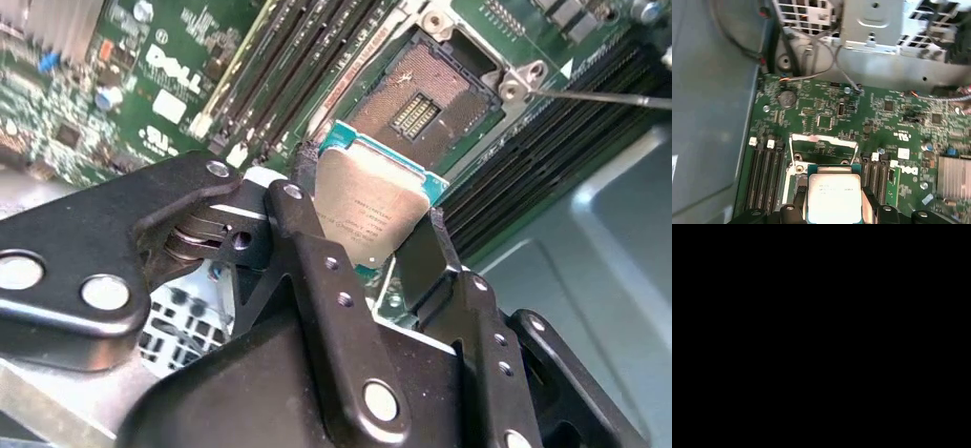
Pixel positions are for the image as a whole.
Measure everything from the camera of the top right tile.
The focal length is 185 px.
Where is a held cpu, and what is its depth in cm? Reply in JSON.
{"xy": [833, 193], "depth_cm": 14.6}
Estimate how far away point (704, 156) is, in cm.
14.8
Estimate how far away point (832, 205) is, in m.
0.144
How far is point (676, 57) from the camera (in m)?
0.109
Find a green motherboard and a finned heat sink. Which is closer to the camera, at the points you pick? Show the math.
Green motherboard: pixel (882, 112), depth ≈ 22.2 cm
Finned heat sink: pixel (955, 175), depth ≈ 20.0 cm
Comparison: 20.0 < 22.2
Closer to the camera: finned heat sink
